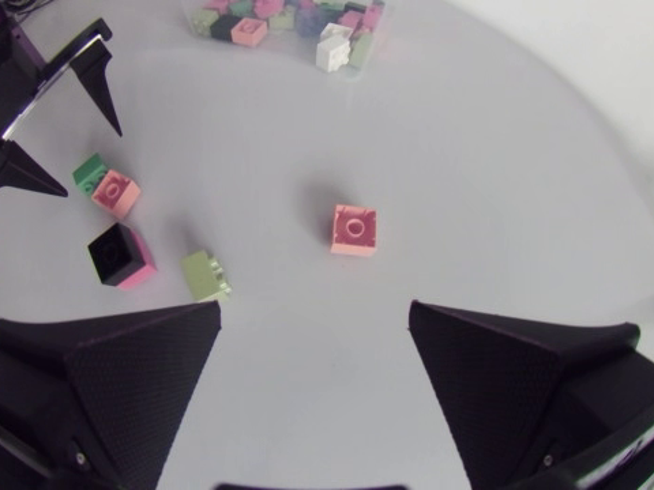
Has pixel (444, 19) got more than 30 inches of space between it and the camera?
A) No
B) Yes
A
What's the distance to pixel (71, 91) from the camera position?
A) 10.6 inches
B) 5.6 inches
A
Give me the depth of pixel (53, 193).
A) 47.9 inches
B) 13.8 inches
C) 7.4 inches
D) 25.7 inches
C
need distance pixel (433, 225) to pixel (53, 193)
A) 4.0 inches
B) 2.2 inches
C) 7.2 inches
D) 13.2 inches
D
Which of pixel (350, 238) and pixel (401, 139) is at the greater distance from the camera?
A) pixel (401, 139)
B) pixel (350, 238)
A
